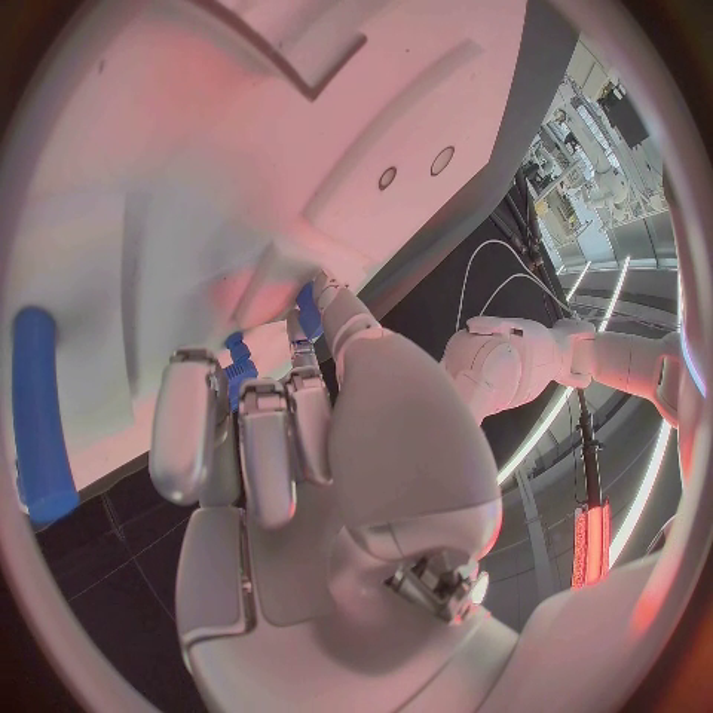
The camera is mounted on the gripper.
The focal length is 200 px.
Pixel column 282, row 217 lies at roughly 7.9 cm from the camera.
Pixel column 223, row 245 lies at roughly 6.8 cm from the camera.
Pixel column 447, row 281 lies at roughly 55.3 cm from the camera.
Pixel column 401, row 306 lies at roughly 60.6 cm from the camera.
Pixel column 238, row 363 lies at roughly 12.6 cm from the camera.
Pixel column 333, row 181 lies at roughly 7.6 cm from the camera.
